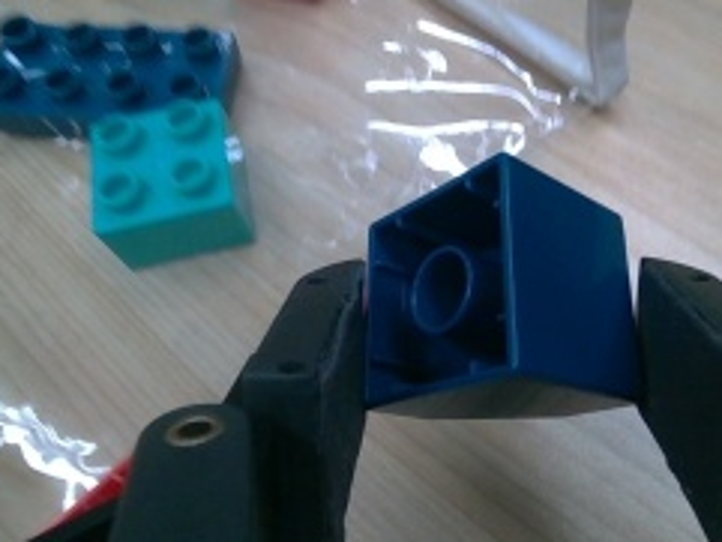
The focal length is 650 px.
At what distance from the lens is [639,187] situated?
0.530 ft

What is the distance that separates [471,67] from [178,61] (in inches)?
3.18

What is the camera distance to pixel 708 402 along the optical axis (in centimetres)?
7.2

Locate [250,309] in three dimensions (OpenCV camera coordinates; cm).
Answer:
(-2.6, 0.9, 16.0)

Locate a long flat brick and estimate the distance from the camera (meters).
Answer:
[103,73], 0.182 meters

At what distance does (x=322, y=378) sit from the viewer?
71 mm

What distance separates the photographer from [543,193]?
0.089 m

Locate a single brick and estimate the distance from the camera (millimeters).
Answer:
(501, 297), 87 millimeters

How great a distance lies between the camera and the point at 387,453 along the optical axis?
0.461ft

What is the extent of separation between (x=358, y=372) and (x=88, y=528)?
35mm

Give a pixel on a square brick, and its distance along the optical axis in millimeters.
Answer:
(169, 181), 154 millimeters

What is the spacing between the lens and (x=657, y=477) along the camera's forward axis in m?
0.130

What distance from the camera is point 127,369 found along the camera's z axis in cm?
15.7

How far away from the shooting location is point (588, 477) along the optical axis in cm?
13.2

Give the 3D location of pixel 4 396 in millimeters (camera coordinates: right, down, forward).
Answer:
(-79, 28, 158)

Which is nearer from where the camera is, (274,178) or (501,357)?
(501,357)

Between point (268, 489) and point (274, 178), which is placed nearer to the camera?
point (268, 489)

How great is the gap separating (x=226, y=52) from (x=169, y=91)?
0.76 inches
